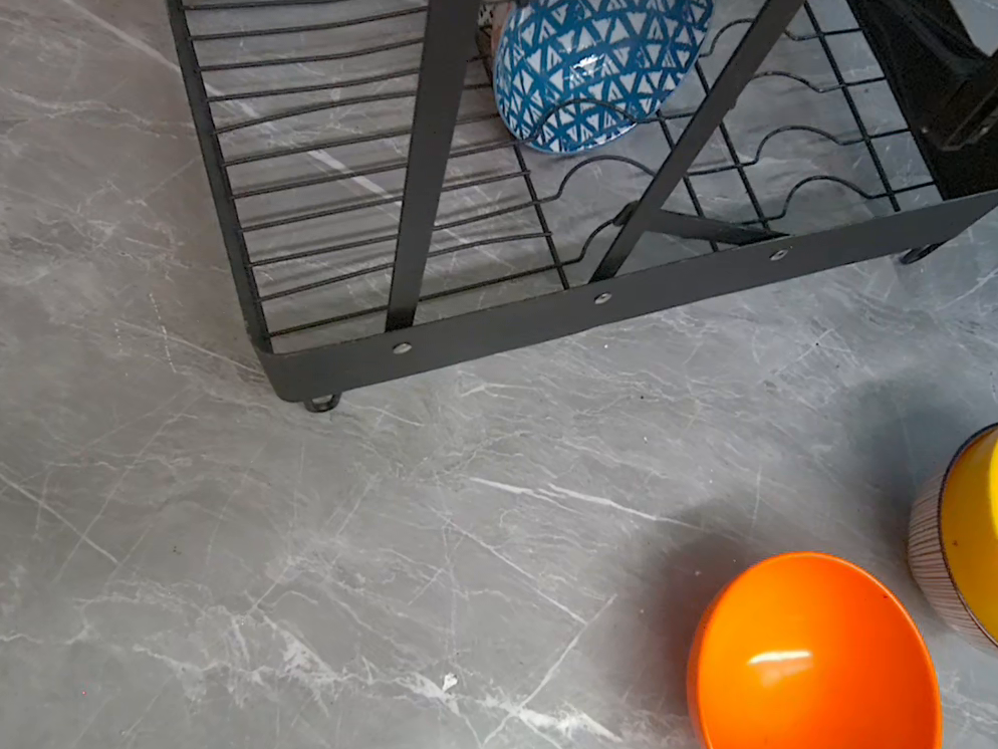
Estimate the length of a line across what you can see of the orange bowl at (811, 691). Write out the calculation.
Real span ≈ 10.8 cm
Edge pixels: (697, 733), (933, 663)
Span in pixels = sqrt((933 - 697)^2 + (733 - 663)^2) = 246 px
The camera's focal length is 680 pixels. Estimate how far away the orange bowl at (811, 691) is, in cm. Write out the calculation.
Depth = focal length * real span / span in pixels = 680 * 10.8 / 246 = 29.9 cm
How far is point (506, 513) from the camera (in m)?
0.336
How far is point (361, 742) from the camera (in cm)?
29.8
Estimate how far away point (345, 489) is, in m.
0.324
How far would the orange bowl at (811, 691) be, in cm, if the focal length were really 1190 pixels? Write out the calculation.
Depth = focal length * real span / span in pixels = 1190 * 10.8 / 246 = 52.2 cm
